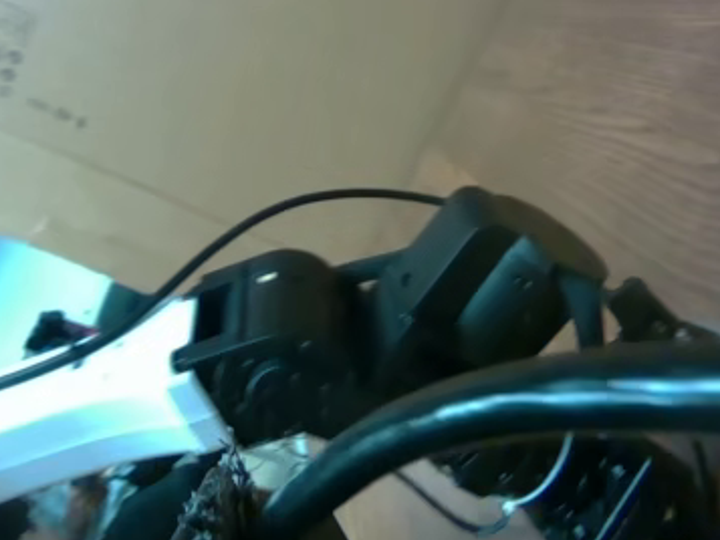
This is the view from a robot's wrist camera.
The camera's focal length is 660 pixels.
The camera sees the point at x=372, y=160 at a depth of nine hundred forty millimetres.
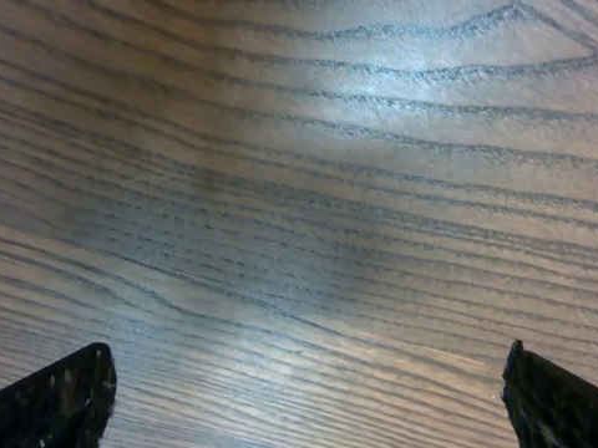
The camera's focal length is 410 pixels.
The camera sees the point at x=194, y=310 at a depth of one hundred fifty-one millimetres.
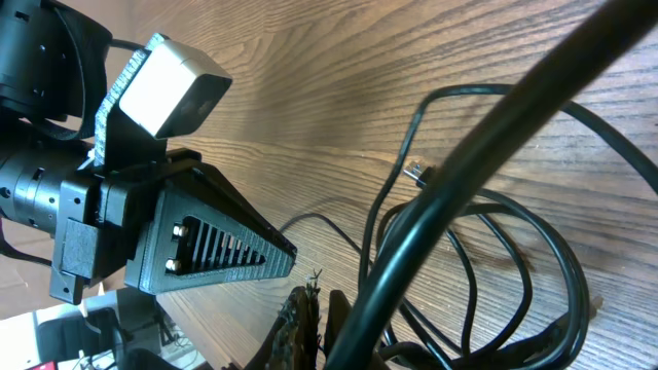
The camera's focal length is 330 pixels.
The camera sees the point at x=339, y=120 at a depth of three hundred nine millimetres.
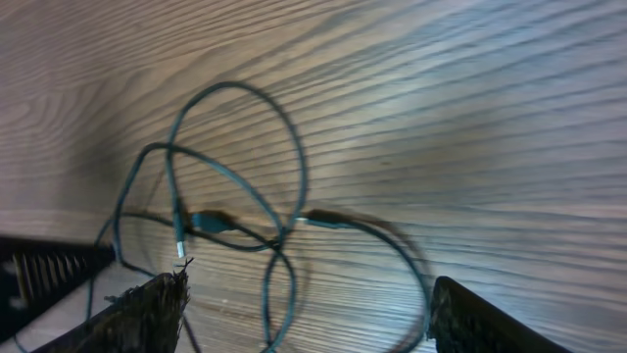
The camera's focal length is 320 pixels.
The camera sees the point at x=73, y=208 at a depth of three hundred forty-seven millimetres.
